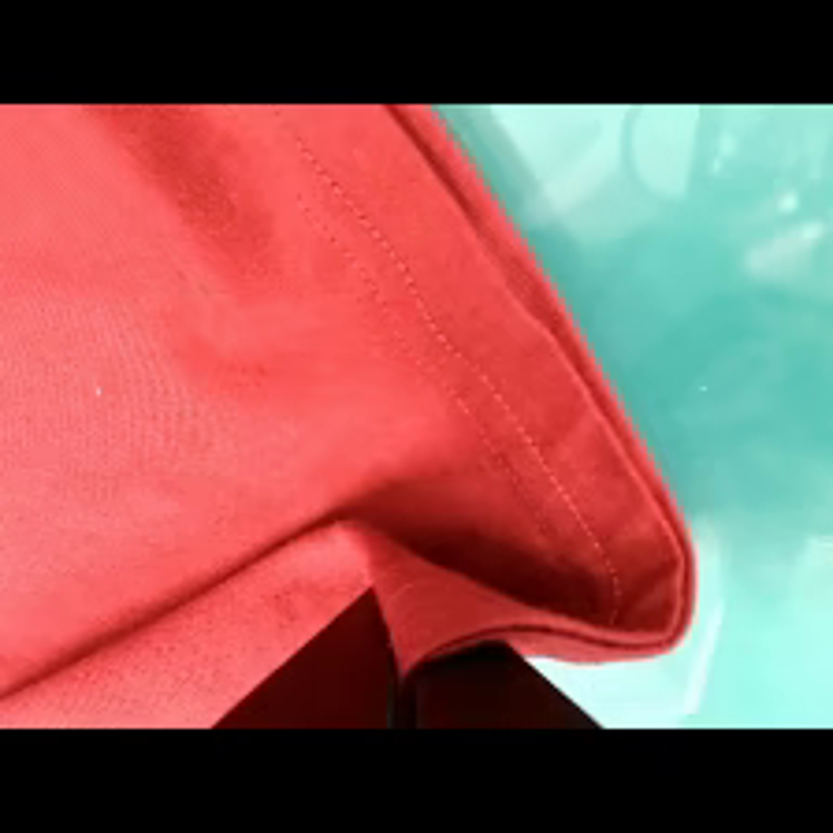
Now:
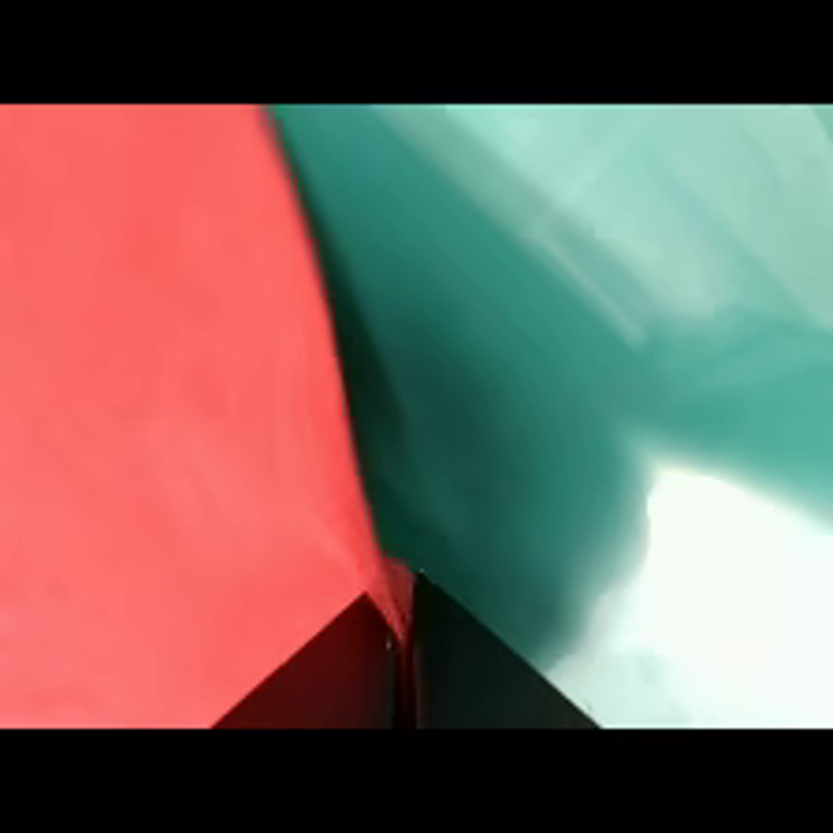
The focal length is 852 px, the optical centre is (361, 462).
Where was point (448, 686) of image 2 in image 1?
on the gripper
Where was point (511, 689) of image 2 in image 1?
on the gripper
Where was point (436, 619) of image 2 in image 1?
on the gripper
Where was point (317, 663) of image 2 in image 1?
on the gripper
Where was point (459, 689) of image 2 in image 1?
on the gripper
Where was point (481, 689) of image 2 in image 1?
on the gripper
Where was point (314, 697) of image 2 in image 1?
on the gripper
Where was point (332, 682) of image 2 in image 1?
on the gripper
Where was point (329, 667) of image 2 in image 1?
on the gripper
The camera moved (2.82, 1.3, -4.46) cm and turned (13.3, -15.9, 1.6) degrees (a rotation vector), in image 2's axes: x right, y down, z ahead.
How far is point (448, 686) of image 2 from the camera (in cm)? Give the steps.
Same point in image 1: it moves with the camera, so can't triangulate
Depth: about 11.6 cm
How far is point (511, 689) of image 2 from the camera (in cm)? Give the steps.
Same point in image 1: it moves with the camera, so can't triangulate
Depth: about 11.3 cm
